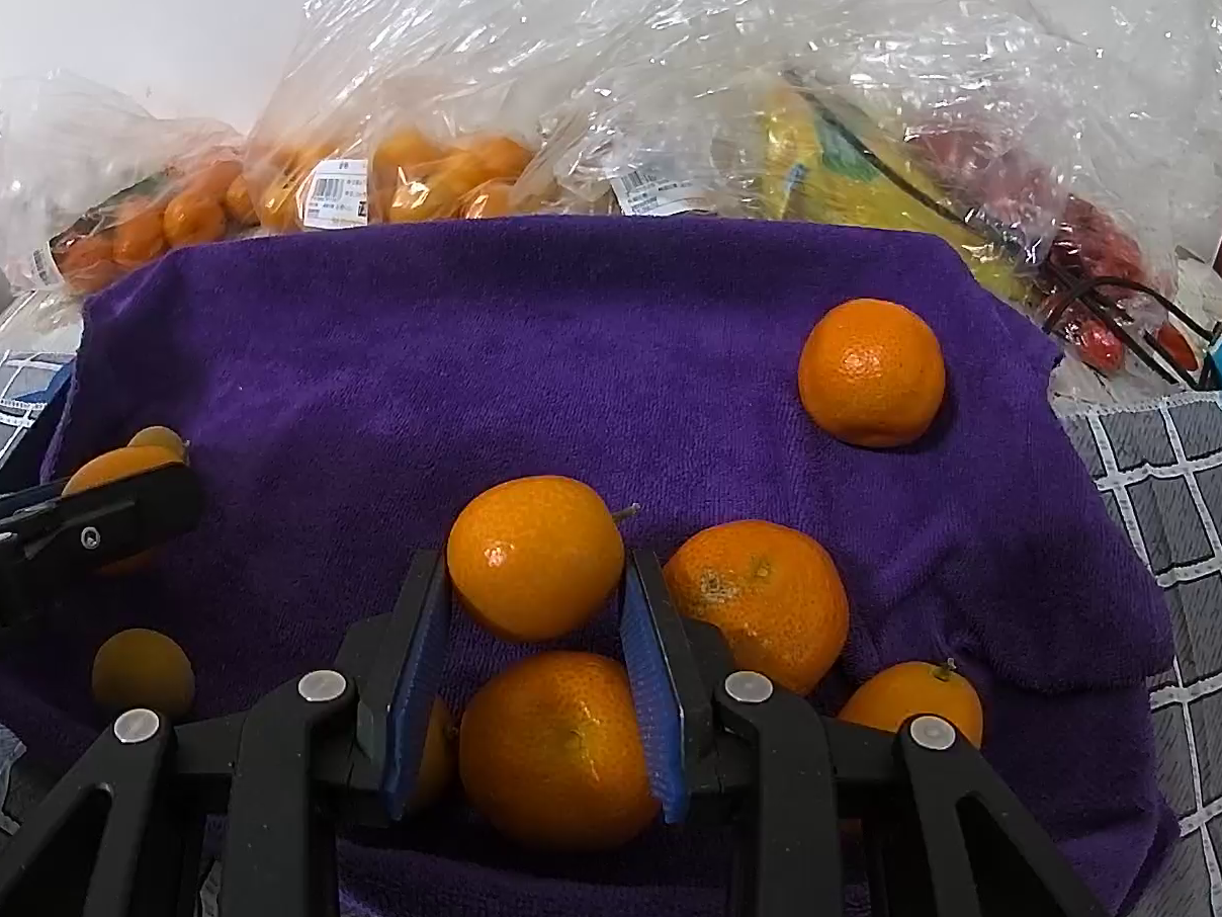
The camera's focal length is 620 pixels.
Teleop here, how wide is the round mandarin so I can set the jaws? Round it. 3 centimetres
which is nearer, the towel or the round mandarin The round mandarin
